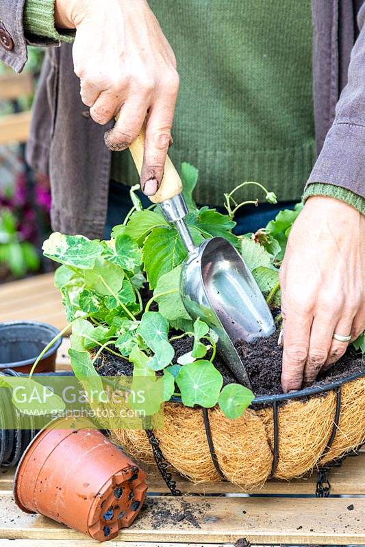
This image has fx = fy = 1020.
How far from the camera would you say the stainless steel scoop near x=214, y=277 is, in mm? 841
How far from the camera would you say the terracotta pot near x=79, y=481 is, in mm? 759
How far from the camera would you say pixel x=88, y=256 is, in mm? 811
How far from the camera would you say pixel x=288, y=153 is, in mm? 1069
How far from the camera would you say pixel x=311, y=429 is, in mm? 758
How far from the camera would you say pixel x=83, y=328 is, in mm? 813
